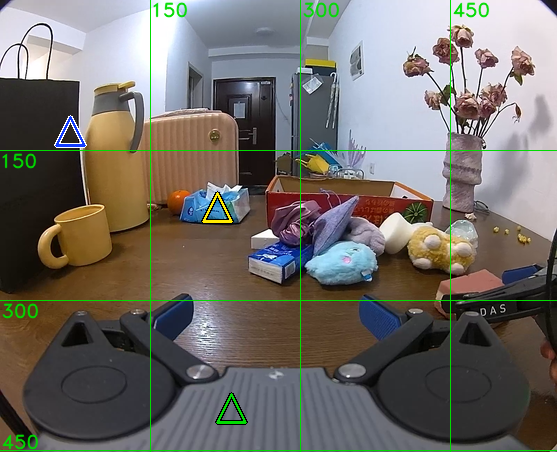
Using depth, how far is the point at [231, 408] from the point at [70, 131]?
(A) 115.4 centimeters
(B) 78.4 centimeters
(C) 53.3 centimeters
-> (C) 53.3 centimeters
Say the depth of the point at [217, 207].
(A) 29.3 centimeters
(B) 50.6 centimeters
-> (B) 50.6 centimeters
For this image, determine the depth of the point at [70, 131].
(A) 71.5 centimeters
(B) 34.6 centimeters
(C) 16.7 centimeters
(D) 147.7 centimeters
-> (B) 34.6 centimeters
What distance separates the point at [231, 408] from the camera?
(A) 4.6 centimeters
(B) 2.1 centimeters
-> (A) 4.6 centimeters
